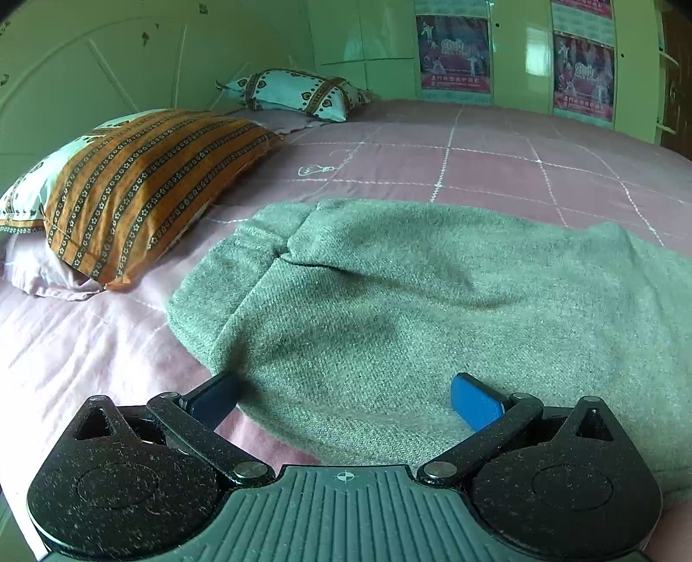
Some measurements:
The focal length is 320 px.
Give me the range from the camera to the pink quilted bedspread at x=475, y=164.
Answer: I'd estimate 395 millimetres.
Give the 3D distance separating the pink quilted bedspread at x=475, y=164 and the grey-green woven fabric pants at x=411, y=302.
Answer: Looks like 323 millimetres.
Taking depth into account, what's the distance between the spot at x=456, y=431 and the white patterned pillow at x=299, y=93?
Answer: That's roughly 808 millimetres.
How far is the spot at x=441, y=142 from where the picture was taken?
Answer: Somewhere near 481 millimetres.
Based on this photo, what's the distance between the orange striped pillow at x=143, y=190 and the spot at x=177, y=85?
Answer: Close to 711 millimetres.
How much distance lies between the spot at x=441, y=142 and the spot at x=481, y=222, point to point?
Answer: Best guess: 341 millimetres.
